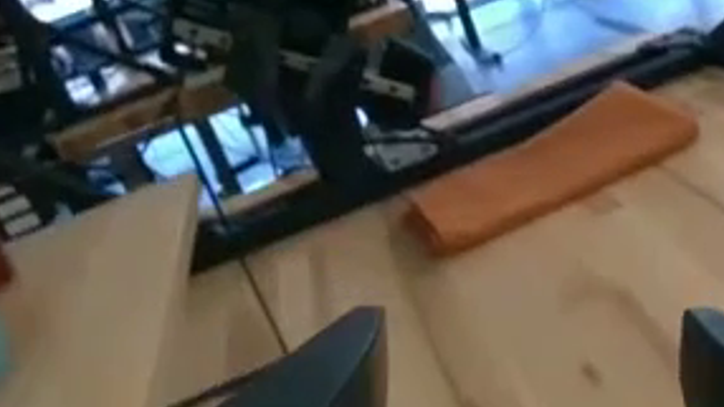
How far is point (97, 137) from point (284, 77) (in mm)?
1238

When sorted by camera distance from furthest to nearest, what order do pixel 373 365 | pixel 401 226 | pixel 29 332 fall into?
pixel 401 226, pixel 29 332, pixel 373 365

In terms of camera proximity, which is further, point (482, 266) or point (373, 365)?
point (482, 266)

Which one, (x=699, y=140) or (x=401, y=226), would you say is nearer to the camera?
(x=699, y=140)

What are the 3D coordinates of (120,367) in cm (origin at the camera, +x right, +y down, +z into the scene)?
(-8.5, 5.9, 31.1)

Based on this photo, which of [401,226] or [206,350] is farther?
[401,226]

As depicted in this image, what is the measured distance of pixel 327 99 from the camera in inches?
22.83

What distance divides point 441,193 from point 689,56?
0.292 metres

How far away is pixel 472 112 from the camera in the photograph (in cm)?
84.6

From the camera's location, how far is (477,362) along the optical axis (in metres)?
0.484

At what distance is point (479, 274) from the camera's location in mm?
579

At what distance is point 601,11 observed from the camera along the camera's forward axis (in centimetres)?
345.6

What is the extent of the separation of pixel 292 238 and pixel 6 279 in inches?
13.91

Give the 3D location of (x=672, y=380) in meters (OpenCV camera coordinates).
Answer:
(0.157, 0.090, 0.399)

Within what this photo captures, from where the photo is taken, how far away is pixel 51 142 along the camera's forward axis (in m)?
1.705

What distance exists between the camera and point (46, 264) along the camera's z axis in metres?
0.453

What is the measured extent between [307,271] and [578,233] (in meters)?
0.239

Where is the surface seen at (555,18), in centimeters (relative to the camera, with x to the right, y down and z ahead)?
(86.5, -82.3, 358.7)

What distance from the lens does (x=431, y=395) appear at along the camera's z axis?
18.54 inches

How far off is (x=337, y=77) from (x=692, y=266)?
266 millimetres

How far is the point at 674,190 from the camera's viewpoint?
573 millimetres

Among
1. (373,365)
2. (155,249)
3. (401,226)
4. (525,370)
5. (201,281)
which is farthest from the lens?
(201,281)

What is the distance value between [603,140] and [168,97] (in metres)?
1.275
